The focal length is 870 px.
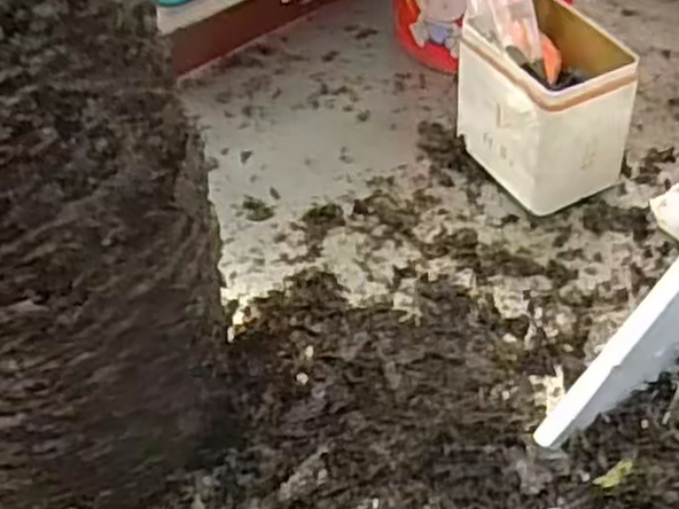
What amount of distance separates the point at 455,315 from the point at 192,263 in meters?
0.208

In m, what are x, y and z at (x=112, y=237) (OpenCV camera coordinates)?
(-0.094, -0.007, 0.380)

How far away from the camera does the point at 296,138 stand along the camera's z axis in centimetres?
72.2

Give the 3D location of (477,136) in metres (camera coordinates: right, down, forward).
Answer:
(0.106, -0.090, 0.664)

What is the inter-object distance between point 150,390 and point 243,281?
17.9cm

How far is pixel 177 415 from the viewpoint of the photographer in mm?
477

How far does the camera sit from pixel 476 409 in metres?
0.524

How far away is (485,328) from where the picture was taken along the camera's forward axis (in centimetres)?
56.7

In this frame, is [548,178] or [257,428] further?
[548,178]

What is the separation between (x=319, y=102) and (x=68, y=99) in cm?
42.2

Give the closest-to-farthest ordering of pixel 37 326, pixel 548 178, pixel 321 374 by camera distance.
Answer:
pixel 37 326 → pixel 321 374 → pixel 548 178

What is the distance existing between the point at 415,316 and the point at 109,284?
0.798ft

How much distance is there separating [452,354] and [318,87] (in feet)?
1.005

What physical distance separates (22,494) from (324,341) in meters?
0.206

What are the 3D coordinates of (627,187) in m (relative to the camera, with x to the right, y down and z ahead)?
(0.220, -0.052, 0.648)

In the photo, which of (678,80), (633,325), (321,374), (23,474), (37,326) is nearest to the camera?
(37,326)

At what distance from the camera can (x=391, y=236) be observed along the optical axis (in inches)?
25.02

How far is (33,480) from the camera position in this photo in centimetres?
42.8

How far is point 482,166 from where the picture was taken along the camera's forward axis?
2.211ft

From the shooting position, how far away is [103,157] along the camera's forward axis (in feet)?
1.196

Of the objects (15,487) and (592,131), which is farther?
(592,131)

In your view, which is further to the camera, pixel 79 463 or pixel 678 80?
pixel 678 80

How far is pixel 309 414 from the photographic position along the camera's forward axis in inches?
20.74
